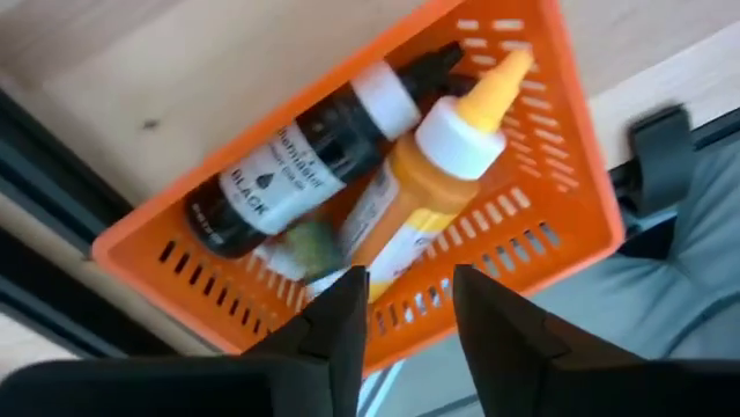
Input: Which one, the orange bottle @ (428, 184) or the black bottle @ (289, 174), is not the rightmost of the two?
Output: the black bottle
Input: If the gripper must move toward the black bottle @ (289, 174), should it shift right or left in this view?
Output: left
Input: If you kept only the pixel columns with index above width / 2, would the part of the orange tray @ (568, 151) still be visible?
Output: yes
